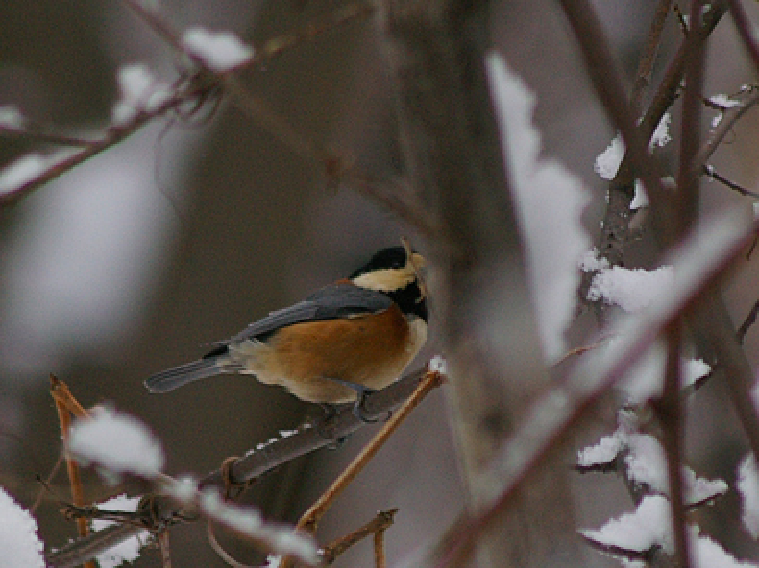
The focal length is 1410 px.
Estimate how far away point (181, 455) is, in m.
0.726
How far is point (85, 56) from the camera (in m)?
0.790
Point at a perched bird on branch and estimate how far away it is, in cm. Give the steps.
Pixel: (329, 336)
Edge pixels: (152, 392), (425, 302)
Apparent size = √((425 − 152)² + (392 − 302)²) = 287 px
Real size ≈ 13.4 cm
Depth = focal length × real size ÷ apparent size = 1410 × 13.4 ÷ 287 = 65.8 cm
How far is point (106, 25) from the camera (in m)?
0.787
